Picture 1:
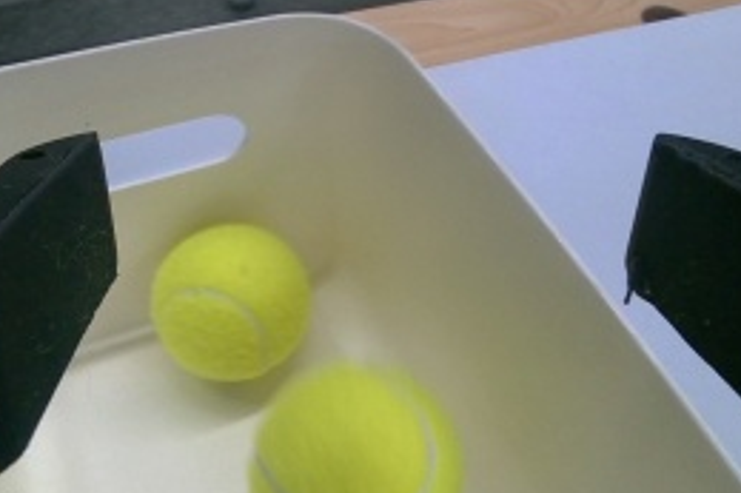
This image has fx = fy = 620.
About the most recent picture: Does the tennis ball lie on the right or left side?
Left.
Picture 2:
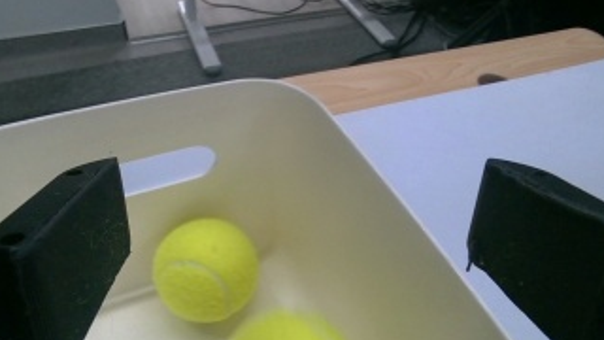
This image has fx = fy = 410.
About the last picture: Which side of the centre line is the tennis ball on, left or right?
Left.
